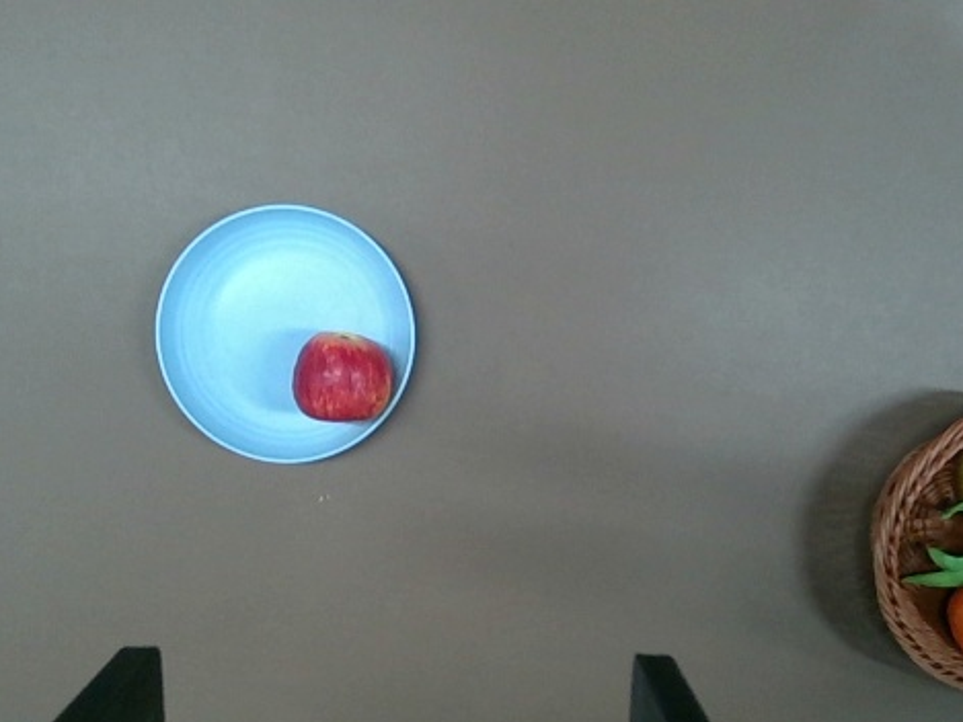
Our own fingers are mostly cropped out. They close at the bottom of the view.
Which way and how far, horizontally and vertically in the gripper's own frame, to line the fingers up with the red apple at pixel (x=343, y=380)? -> left by 0.065 m; up by 0.040 m
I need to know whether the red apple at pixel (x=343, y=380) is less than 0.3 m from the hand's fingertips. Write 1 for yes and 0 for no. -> 0
